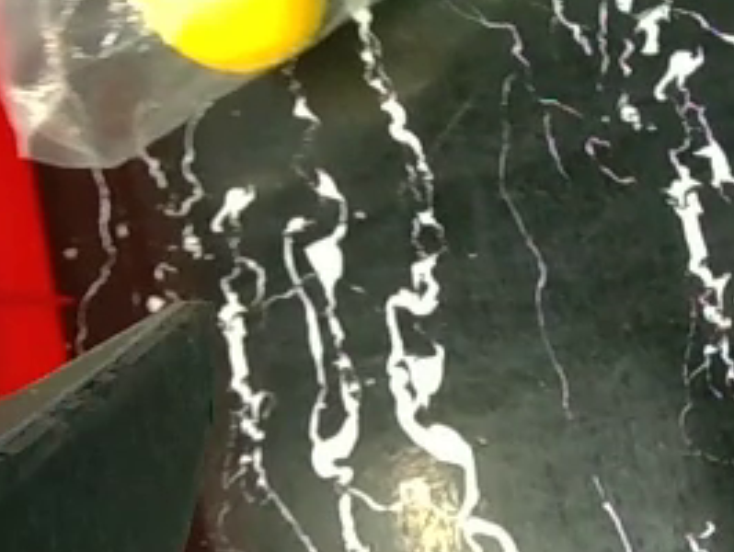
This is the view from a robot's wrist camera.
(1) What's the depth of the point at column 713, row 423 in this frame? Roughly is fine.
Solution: 38 centimetres.
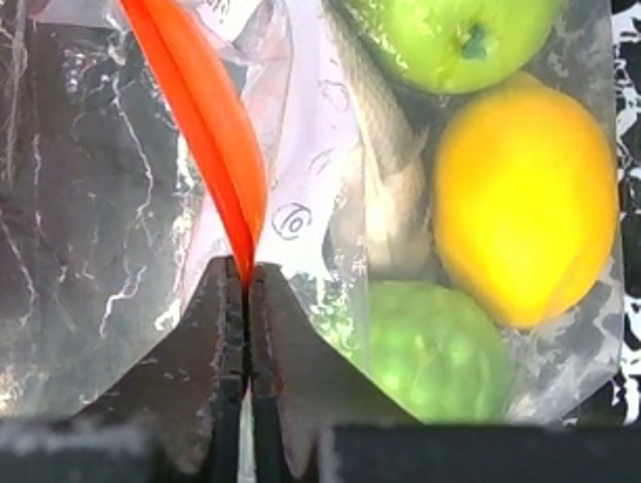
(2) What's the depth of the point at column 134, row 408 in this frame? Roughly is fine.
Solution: 8 centimetres.
